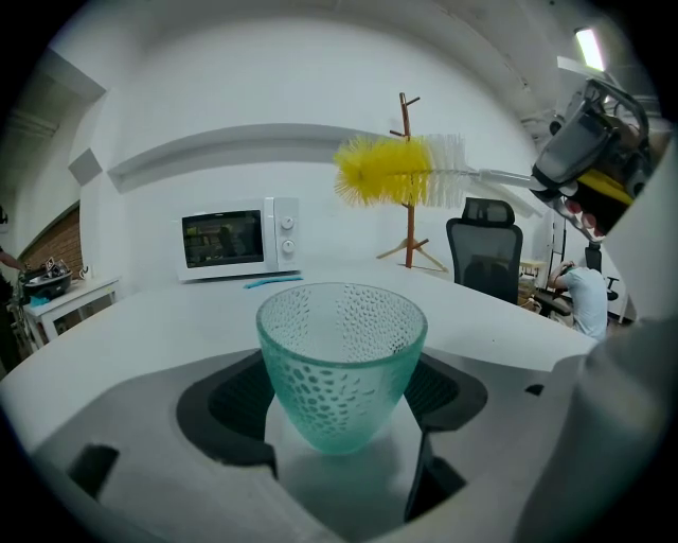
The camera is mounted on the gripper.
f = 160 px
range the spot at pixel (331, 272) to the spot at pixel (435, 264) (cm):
61.2
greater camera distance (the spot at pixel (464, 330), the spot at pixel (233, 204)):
spot at pixel (233, 204)
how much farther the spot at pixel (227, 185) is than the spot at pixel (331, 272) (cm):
15.5
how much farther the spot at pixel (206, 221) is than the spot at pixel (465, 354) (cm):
24.7
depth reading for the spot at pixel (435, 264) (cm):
80.3
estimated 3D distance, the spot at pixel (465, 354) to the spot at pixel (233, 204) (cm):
61.4
